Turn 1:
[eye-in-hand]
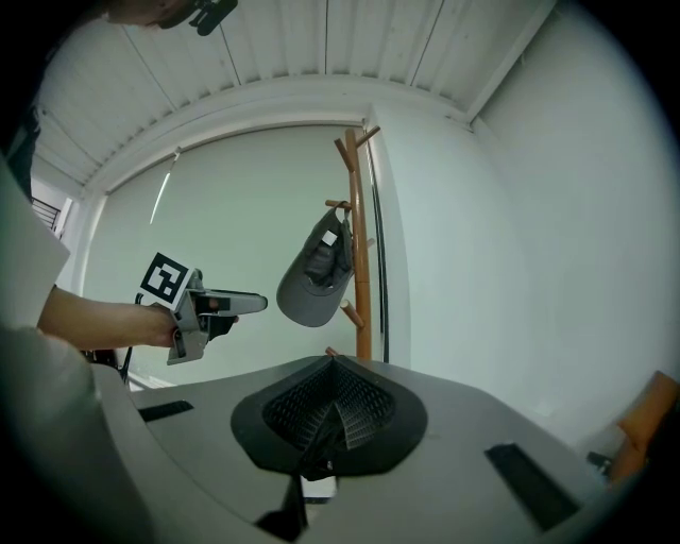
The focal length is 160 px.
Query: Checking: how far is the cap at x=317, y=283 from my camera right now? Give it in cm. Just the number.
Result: 35.4
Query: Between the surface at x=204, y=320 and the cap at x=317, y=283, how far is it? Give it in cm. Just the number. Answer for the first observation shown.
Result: 22.8
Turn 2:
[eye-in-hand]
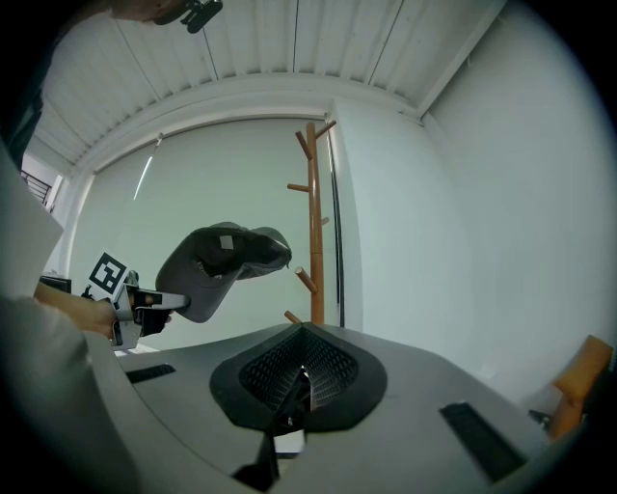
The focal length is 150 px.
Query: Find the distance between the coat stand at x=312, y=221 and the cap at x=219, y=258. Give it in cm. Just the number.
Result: 23.6
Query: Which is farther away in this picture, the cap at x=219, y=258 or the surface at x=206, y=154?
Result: surface at x=206, y=154
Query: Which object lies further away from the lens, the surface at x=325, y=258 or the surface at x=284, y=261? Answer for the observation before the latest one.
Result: surface at x=284, y=261
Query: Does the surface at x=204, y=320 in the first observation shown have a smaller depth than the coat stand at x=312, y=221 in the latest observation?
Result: yes
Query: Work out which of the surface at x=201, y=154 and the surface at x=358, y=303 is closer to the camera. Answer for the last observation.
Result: surface at x=358, y=303
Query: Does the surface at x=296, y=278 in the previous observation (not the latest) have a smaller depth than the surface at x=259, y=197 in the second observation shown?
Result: yes
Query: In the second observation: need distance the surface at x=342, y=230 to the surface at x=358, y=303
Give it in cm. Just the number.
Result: 43.1
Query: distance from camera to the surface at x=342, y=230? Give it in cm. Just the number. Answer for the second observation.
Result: 86.2
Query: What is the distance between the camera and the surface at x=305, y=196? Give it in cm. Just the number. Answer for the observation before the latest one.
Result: 86.5
